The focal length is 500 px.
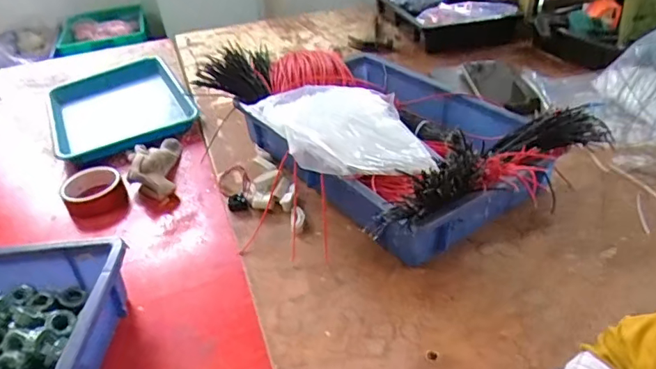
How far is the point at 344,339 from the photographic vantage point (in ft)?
1.696

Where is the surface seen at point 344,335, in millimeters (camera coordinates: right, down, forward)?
(17, 157, 520)

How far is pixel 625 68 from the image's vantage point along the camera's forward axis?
0.859 metres

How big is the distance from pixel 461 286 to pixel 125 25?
2530mm

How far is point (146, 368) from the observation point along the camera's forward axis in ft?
1.700

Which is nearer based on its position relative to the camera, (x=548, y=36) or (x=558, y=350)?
(x=558, y=350)

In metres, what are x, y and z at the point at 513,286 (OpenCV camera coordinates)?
(0.206, 0.113, 0.556)

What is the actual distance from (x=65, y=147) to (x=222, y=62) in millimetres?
313

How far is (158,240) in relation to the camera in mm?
680

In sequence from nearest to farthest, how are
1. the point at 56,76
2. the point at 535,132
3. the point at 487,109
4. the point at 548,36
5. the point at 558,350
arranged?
the point at 558,350, the point at 535,132, the point at 487,109, the point at 548,36, the point at 56,76

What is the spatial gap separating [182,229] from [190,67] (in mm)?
577

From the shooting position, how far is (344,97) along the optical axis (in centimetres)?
70.5

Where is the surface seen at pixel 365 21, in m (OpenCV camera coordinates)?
(0.101, -0.443, 1.355)

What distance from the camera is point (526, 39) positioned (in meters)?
1.009

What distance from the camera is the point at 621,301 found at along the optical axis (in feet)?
1.722

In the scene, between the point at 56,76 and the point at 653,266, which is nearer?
the point at 653,266

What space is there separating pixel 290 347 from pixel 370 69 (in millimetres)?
582

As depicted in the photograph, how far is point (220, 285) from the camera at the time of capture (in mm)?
604

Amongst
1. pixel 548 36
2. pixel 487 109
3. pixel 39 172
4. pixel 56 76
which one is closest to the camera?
pixel 487 109

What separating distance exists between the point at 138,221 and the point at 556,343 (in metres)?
0.562

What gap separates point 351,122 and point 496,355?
33.2 cm

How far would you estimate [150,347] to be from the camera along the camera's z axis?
0.541 metres
